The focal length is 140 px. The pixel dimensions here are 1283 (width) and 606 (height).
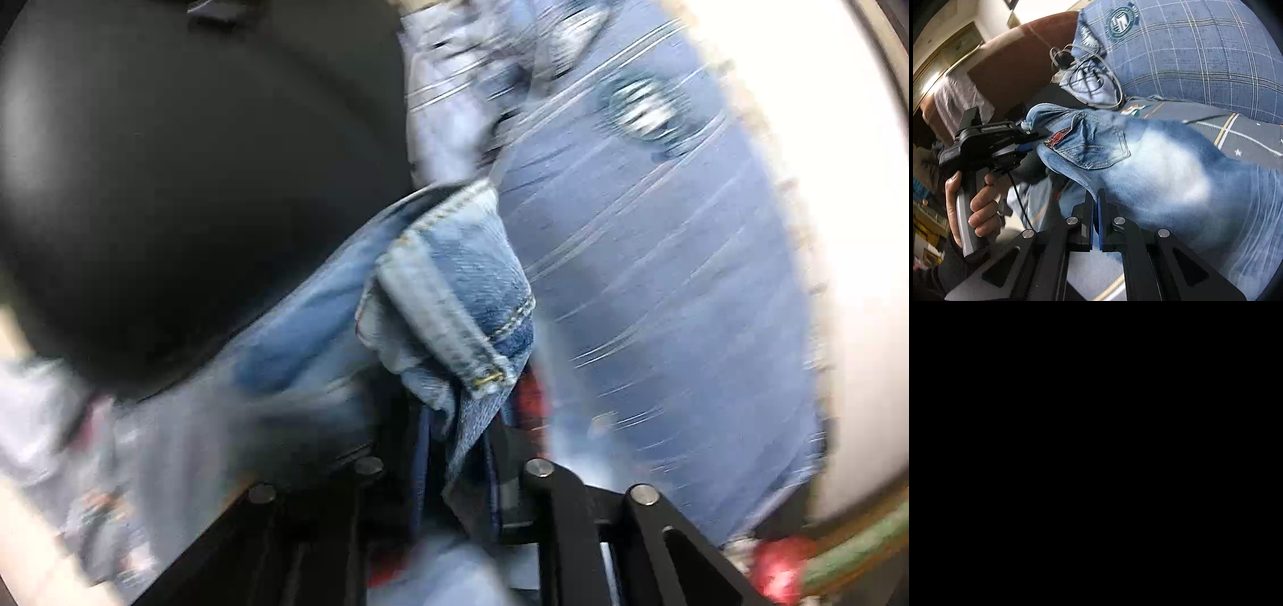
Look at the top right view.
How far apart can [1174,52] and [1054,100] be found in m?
0.414

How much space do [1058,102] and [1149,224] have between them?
1.430ft

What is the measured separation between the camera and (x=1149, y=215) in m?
0.119

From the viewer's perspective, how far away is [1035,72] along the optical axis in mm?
491

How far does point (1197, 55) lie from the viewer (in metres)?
0.226

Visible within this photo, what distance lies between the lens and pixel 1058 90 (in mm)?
475

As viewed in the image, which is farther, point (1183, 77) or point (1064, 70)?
point (1064, 70)

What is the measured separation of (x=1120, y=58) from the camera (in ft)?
1.294

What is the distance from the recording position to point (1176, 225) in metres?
0.103

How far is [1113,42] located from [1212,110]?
0.373 meters

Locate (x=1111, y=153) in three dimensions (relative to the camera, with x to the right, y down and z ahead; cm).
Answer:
(1.7, -0.2, 17.2)

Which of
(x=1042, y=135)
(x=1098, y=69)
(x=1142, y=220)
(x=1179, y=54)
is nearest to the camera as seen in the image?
(x=1142, y=220)

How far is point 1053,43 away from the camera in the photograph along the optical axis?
487mm

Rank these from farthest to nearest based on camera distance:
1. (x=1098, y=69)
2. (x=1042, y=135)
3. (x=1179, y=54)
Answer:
1. (x=1098, y=69)
2. (x=1179, y=54)
3. (x=1042, y=135)

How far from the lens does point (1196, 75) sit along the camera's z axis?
0.867 feet

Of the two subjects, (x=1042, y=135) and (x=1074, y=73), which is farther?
(x=1074, y=73)

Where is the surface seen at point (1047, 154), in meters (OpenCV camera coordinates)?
(-0.053, -0.001, 0.148)

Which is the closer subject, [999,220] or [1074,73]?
[999,220]

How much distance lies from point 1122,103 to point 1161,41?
0.253 meters

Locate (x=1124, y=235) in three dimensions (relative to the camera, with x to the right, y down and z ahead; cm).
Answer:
(1.5, 4.3, 6.7)

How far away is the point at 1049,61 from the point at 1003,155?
569 millimetres

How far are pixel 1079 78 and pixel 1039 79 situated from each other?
20.0cm

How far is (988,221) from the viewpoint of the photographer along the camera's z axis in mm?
111
